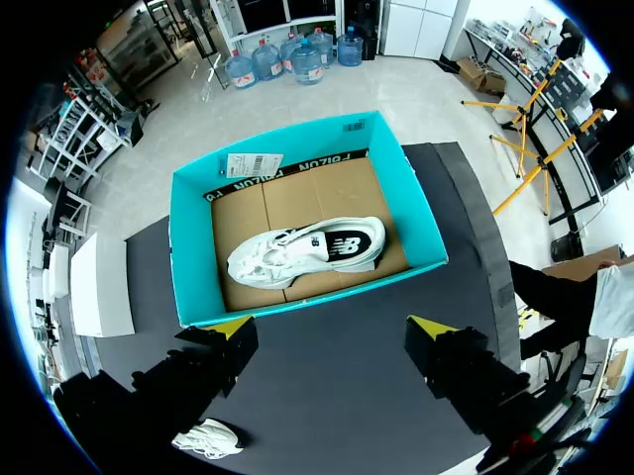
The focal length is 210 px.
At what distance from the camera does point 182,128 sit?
1.541 metres

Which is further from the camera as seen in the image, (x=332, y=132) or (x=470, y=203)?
(x=470, y=203)

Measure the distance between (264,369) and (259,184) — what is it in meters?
0.410

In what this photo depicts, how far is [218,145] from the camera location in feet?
4.687

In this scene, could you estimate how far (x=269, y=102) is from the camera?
4.985 feet

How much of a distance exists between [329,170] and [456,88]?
2.432m

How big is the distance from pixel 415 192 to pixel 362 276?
18.7 centimetres

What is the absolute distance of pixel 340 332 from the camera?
1.244ft

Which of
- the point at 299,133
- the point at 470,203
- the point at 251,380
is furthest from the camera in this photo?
the point at 470,203

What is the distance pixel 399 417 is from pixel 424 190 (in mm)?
530

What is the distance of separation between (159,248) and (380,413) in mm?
687

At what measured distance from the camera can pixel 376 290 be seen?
394mm

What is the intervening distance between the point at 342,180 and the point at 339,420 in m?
0.533

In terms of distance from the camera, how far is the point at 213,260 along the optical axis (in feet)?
1.293

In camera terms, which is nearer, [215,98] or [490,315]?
[490,315]

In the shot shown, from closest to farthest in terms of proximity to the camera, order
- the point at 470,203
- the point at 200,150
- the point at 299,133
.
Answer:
the point at 299,133, the point at 470,203, the point at 200,150

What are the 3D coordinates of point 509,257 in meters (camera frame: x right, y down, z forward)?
(1.324, 0.106, 1.132)

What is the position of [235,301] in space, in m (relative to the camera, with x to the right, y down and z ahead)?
(-0.201, 0.120, 0.387)

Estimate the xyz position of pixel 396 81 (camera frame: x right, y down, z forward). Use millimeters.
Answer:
(655, -1646, 1564)

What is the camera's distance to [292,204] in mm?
434

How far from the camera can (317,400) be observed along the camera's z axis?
1.135 feet

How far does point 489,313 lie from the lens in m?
0.370

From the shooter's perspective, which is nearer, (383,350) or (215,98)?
(383,350)
